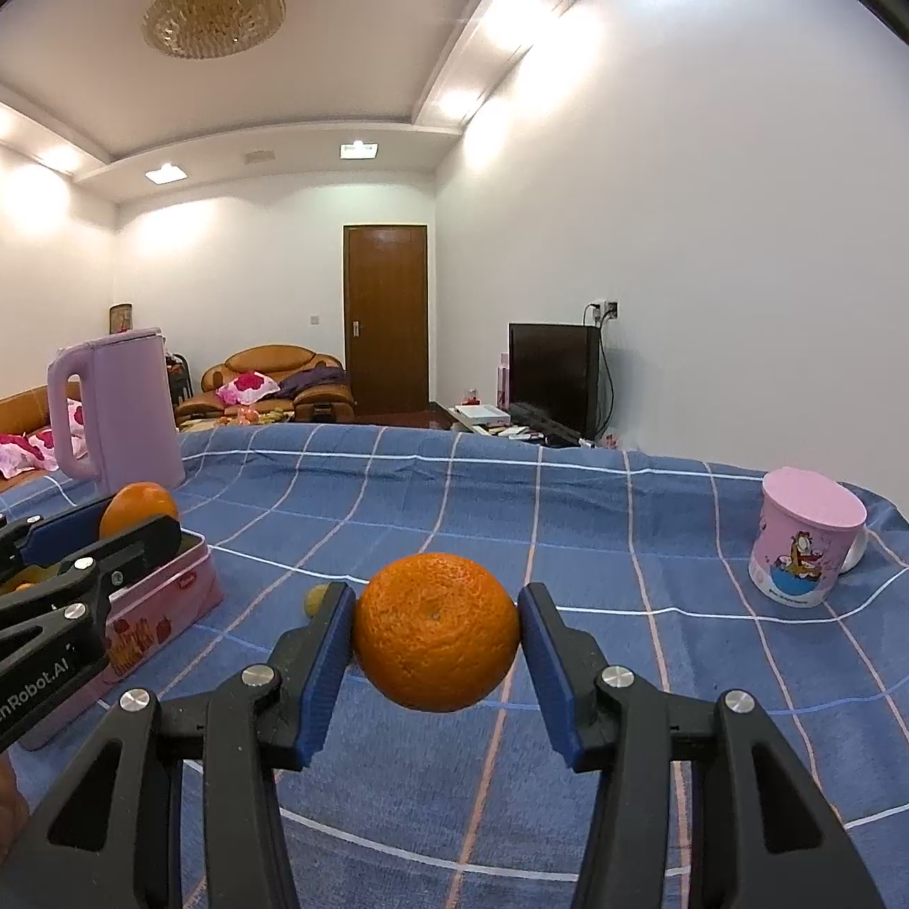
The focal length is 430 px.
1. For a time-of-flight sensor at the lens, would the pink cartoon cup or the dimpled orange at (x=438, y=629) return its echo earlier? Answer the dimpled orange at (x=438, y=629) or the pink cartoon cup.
the dimpled orange
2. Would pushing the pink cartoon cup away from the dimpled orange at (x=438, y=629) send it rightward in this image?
yes
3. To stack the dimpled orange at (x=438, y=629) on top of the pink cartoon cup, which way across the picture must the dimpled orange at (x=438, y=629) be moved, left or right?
right
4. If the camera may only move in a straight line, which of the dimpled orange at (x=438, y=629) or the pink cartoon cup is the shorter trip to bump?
the dimpled orange
